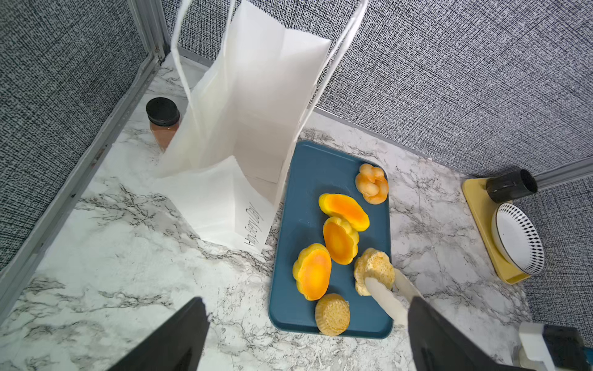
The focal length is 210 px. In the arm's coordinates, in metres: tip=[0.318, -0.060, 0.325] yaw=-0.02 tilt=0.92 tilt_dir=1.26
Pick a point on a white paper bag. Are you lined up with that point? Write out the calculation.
White paper bag: at (237, 87)
Spot straight below the gripper: (238, 287)
Gap right in the image ≈ -0.045 m
Gap up in the image ≈ 0.242 m
Image right, in the arm's axes = (cos(yaw), sin(yaw)) = (cos(-0.02), sin(-0.02)) = (1.000, -0.020)
Image up, in the arm's axes = (-sin(yaw), cos(yaw)) = (0.020, 1.000)
Move = gap right × image right + gap up × image up = -0.045 × (1.000, -0.020) + 0.242 × (0.020, 1.000) = (-0.040, 0.243) m
Target = tip + move = (0.318, -0.060) + (-0.040, 0.243) = (0.278, 0.183) m
Distance to move = √((-0.040)² + 0.243²) = 0.246 m
Lined up (within 0.02 m)? 0.246 ≥ 0.02, so no
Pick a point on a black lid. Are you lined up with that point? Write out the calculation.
Black lid: at (161, 108)
Spot straight below the gripper: (238, 287)
Gap right in the image ≈ -0.153 m
Gap up in the image ≈ 0.242 m
Image right, in the arm's axes = (cos(yaw), sin(yaw)) = (cos(-0.02), sin(-0.02)) = (1.000, -0.020)
Image up, in the arm's axes = (-sin(yaw), cos(yaw)) = (0.020, 1.000)
Move = gap right × image right + gap up × image up = -0.153 × (1.000, -0.020) + 0.242 × (0.020, 1.000) = (-0.148, 0.245) m
Target = tip + move = (0.318, -0.060) + (-0.148, 0.245) = (0.170, 0.185) m
Distance to move = √((-0.148)² + 0.245²) = 0.286 m
Lined up (within 0.02 m)? 0.286 ≥ 0.02, so no
